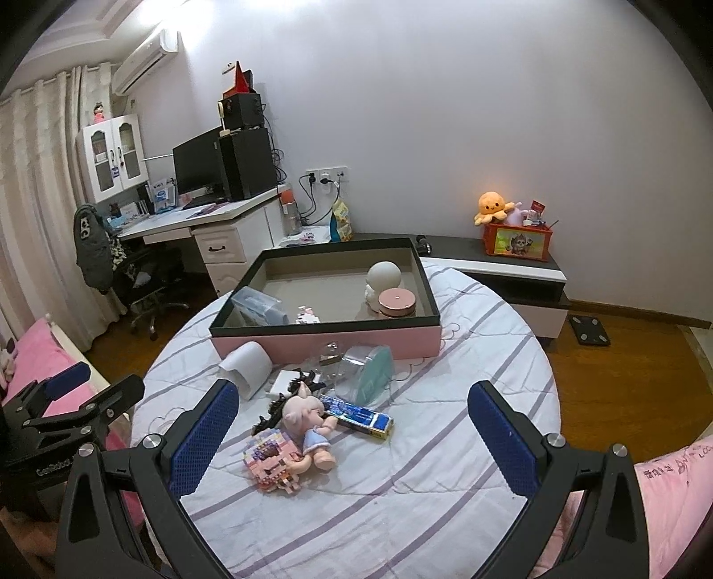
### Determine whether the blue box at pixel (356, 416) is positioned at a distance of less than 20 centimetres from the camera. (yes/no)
no

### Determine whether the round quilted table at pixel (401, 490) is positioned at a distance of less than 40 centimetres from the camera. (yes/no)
yes

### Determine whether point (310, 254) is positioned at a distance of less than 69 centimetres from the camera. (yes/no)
yes

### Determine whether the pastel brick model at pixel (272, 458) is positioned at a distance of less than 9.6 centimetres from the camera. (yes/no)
no

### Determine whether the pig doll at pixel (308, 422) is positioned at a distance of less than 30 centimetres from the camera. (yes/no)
yes

